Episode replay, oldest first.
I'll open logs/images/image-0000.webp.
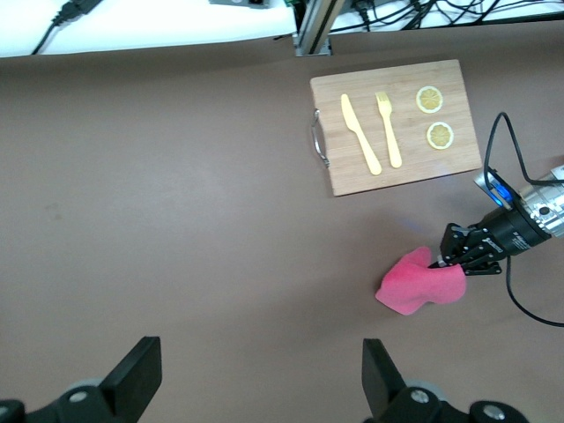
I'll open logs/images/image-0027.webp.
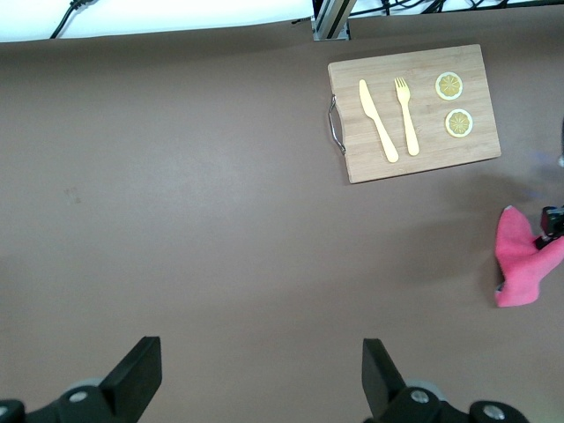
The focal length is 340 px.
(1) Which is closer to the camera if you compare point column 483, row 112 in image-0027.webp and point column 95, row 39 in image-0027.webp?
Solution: Point column 95, row 39 in image-0027.webp, by the look of it.
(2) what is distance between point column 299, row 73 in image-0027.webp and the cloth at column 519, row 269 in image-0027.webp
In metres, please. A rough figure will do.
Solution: It's about 0.59 metres.
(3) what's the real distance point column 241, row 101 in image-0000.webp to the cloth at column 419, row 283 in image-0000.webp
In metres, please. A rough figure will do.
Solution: My estimate is 0.47 metres.
